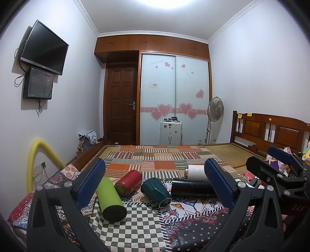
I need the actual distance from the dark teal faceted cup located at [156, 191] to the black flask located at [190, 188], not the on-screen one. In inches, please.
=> Approximately 4.2 inches.
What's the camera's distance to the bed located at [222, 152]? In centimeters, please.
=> 121.8 centimeters.
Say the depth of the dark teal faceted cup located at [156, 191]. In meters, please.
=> The dark teal faceted cup located at [156, 191] sits about 0.293 meters away.
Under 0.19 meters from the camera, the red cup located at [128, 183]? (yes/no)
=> No.
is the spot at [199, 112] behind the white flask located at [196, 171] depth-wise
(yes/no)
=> Yes.
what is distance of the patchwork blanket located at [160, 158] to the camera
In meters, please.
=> It's about 1.100 meters away.
